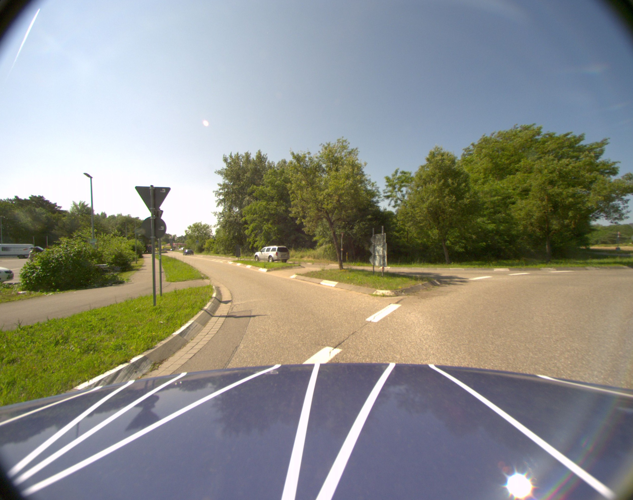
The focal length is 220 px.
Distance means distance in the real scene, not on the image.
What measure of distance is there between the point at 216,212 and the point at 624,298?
43.0 m

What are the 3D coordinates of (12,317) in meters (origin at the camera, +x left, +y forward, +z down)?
(8.82, 6.42, 1.87)

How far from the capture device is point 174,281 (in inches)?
498

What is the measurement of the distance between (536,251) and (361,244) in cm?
1557

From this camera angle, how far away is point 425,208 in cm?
1488

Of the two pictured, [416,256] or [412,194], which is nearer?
[412,194]

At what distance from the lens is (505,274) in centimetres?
1224

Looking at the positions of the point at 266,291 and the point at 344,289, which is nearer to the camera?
the point at 344,289

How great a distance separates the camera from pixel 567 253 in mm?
20908

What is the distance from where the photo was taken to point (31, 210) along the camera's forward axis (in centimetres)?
6116

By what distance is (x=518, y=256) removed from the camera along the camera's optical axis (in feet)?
67.9

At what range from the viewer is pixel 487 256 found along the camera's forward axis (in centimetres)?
2040

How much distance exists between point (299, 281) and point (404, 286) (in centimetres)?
500

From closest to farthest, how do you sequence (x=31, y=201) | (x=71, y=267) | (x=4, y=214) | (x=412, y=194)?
1. (x=71, y=267)
2. (x=412, y=194)
3. (x=4, y=214)
4. (x=31, y=201)

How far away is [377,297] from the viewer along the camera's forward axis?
6980 mm

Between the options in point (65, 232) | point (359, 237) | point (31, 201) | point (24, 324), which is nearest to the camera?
point (24, 324)

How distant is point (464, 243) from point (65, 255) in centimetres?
2738

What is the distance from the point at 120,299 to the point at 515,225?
22863mm

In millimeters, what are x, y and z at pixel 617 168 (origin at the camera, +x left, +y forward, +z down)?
(-31475, 23300, -8759)

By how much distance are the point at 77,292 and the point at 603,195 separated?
91.1ft

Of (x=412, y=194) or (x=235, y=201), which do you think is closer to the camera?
(x=412, y=194)

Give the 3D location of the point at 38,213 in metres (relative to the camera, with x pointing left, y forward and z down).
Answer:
(77.89, 62.03, -10.89)

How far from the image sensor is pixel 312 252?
2950 cm
